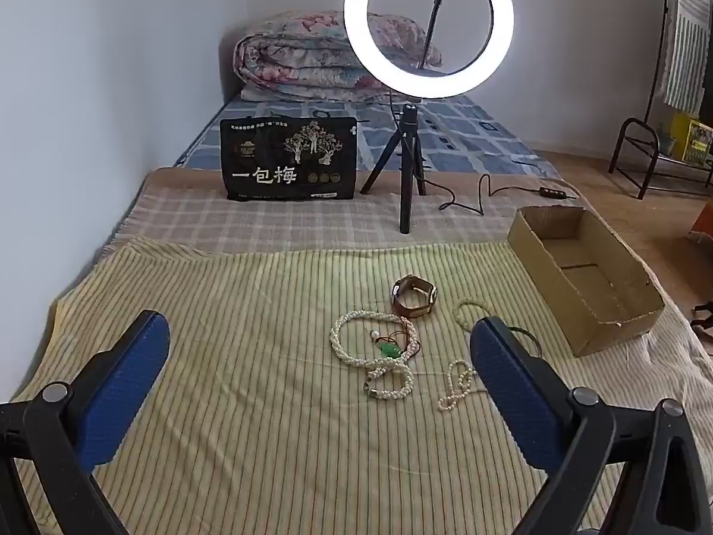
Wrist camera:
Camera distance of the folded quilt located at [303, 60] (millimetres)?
1195
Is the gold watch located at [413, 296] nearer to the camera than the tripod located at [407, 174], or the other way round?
gold watch
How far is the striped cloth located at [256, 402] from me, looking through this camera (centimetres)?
32.3
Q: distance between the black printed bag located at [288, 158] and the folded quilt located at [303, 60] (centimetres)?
71.8
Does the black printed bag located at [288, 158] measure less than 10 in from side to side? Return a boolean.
true
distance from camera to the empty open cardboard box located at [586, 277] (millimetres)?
459
